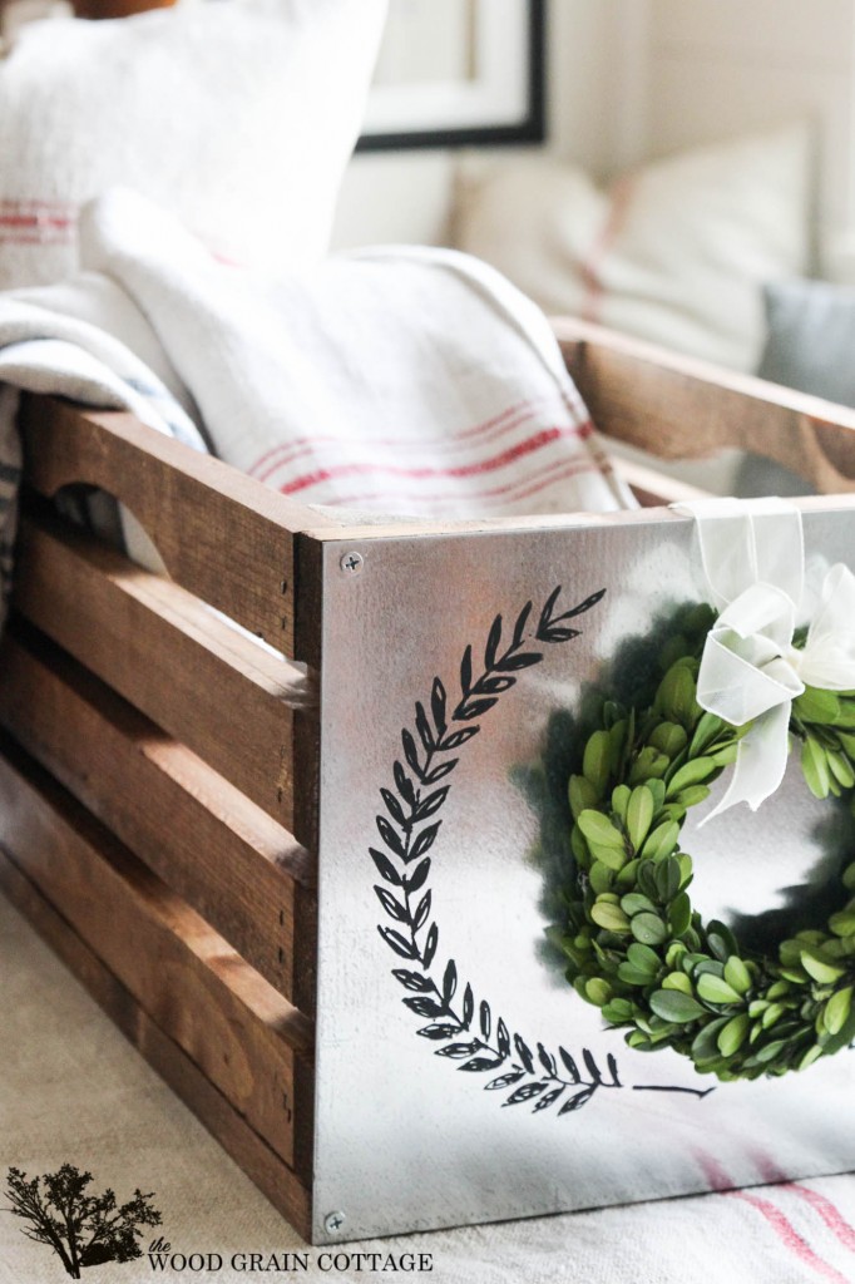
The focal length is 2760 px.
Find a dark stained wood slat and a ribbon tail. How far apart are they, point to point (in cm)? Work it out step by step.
Dark stained wood slat: pixel (167, 657), depth ≈ 116.9 cm
Ribbon tail: pixel (759, 761), depth ≈ 107.1 cm
Difference in the image plane ≈ 24.2 cm
Depth difference = 116.9 - 107.1 = 9.8 cm
Total distance = √(difference in the image plane² + depth difference²) = √(24.2² + 9.8²) = 26.1 cm
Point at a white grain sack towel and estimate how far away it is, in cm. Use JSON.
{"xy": [362, 373], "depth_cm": 138.0}
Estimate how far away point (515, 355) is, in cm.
138.9
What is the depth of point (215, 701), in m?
1.12
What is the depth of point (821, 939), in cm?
111.0
